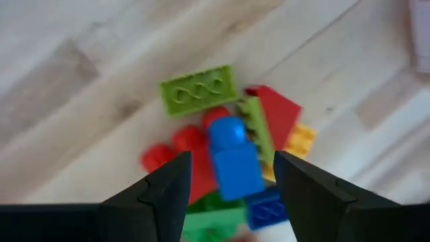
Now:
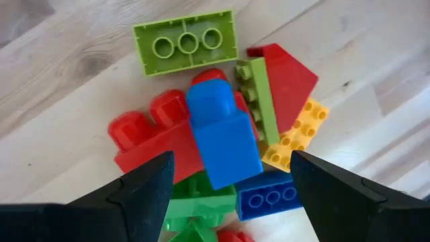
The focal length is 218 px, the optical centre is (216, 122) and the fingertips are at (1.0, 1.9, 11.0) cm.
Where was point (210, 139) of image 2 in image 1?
[221, 162]
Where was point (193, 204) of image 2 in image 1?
[208, 217]
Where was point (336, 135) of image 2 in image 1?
[329, 152]
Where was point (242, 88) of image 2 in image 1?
[244, 120]
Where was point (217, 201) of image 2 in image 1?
[228, 214]
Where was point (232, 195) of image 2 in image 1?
[241, 208]
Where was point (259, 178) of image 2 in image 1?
[264, 193]
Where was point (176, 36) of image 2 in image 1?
[191, 87]
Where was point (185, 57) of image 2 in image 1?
[198, 101]
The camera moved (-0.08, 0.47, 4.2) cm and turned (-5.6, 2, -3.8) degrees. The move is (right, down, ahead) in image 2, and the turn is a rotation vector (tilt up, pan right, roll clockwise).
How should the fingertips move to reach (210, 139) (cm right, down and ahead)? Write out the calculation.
In image 1: (221, 162)
Lens distortion: small
Without the rotation = (221, 162) rotated by (5.6, -2, 3.8) degrees = (211, 140)
Disparity in x = 211 - 210 = 1 px, too small to triangulate
Depth ~ 12.0 cm
Right of the camera = (x - centre x) * depth / focal length = (210 - 216) * 12.0 / 218 = -0.3 cm
Down from the camera = (y - centre y) * depth / focal length = (139 - 122) * 12.0 / 218 = 0.9 cm
Offset = (right, down, depth) - fingertips = (-0.3, 0.9, 12.0) - (1.0, 1.9, 11.0) = (-1.3, -1.0, 1.0) cm
Would the fingertips close on that exact spot? maybe
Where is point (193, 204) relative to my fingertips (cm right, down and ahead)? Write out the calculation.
In image 1: (208, 217)
Lens distortion: small
Without the rotation = (208, 217) rotated by (5.6, -2, 3.8) degrees = (195, 192)
Disparity in y = 192 - 204 = -12 px
Pixels from centre = 192 - 122 = 70 px
Depth = (focal length * move down - pixels from centre * move ahead) / disparity = (218 * 0.47 - 70 * 4.2) / (-12) = (102.46 - 294) / (-12) = -191.54 / (-12) = 16.0 cm
Right of the camera = (x - centre x) * depth / focal length = (193 - 216) * 16.0 / 218 = -1.7 cm
Down from the camera = (y - centre y) * depth / focal length = (204 - 122) * 16.0 / 218 = 6.0 cm
Offset = (right, down, depth) - fingertips = (-1.7, 6.0, 16.0) - (1.0, 1.9, 11.0) = (-2.7, 4.1, 5.0) cm
Would the fingertips close on that exact spot? no
